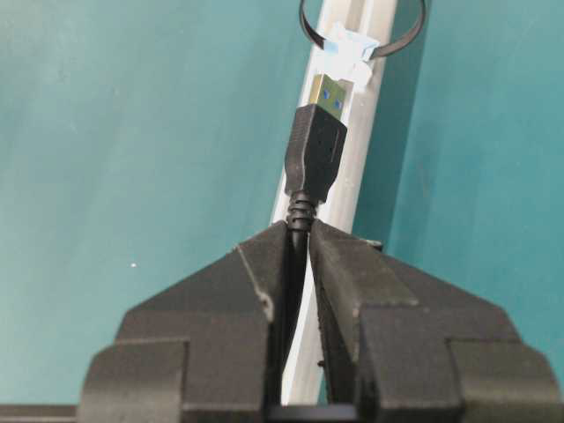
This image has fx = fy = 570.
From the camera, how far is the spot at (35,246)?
about 22.6 centimeters
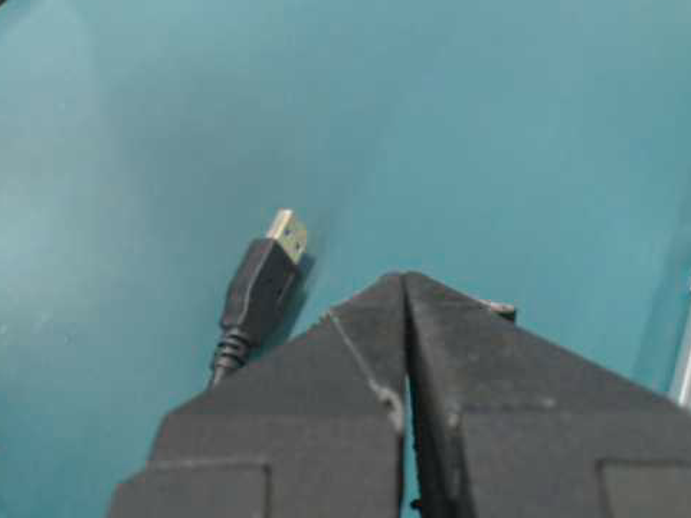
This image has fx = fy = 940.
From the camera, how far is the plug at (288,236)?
about 25.9 centimeters
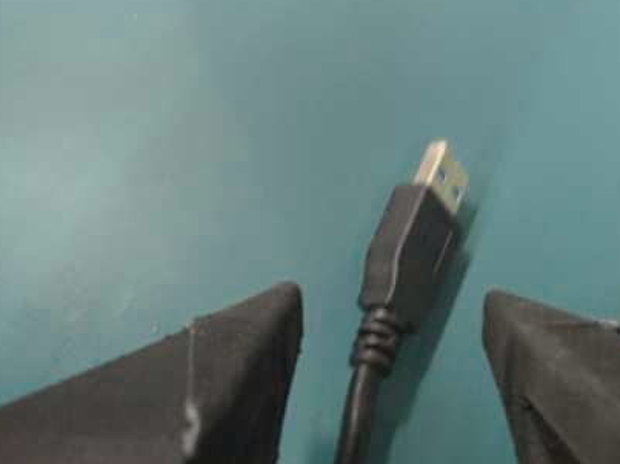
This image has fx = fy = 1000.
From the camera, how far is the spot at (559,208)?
about 20.9 centimeters
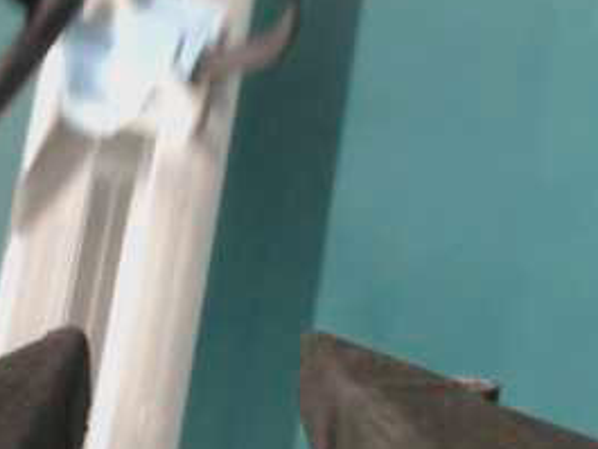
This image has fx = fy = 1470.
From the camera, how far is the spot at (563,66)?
about 26.6 centimeters
